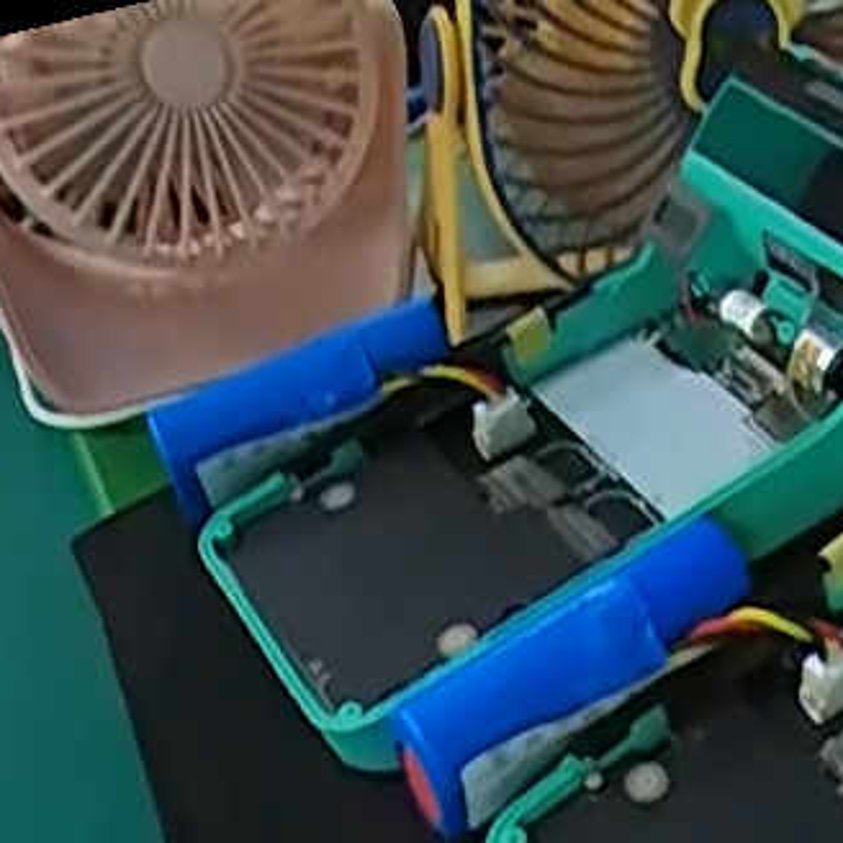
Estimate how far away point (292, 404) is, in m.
0.330
